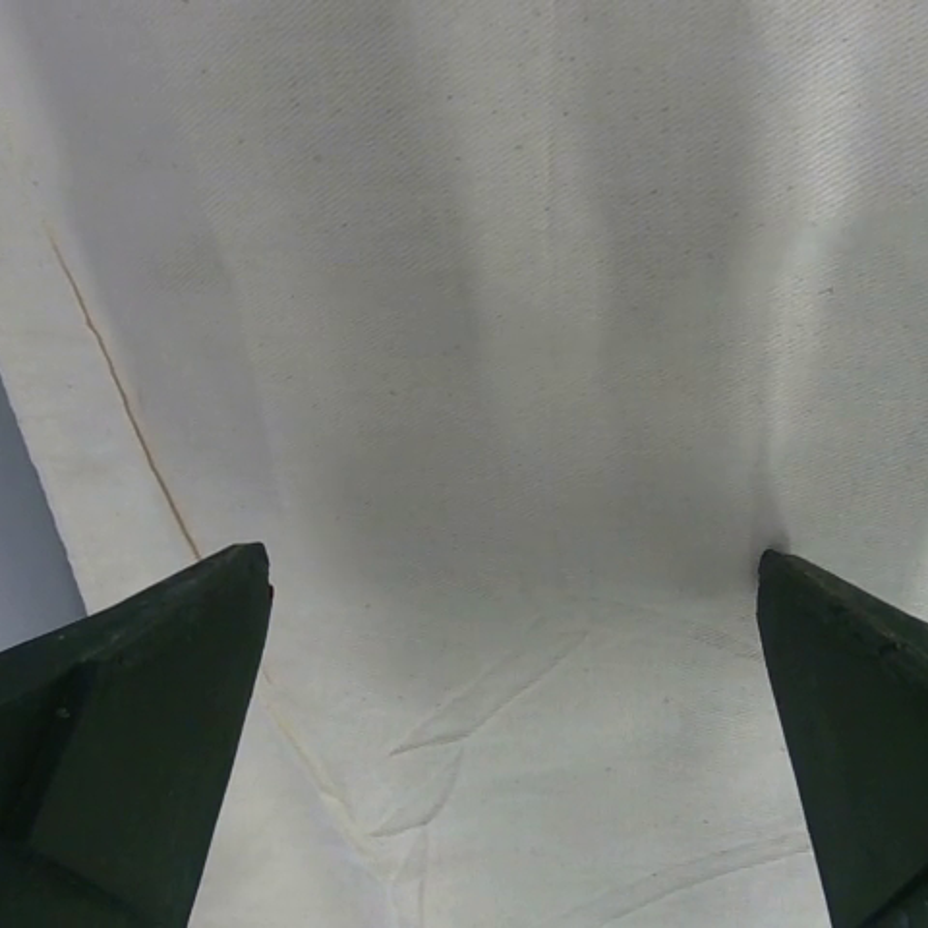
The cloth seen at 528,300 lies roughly 5 cm from the fingertips.
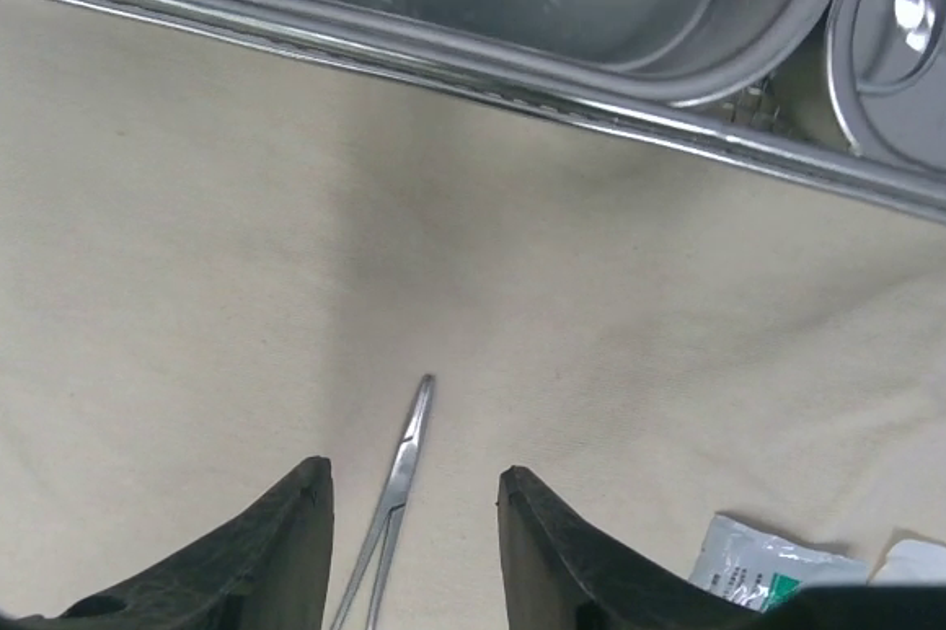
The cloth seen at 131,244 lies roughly 11 cm from the fingertips.
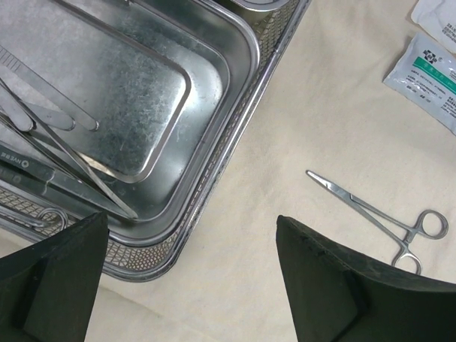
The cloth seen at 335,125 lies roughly 18 cm from the fingertips.
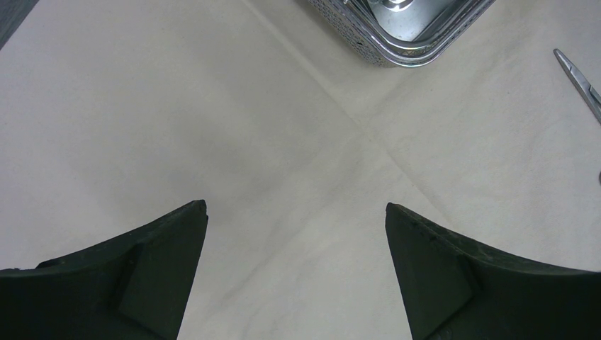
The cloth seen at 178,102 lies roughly 18 cm from the fingertips.
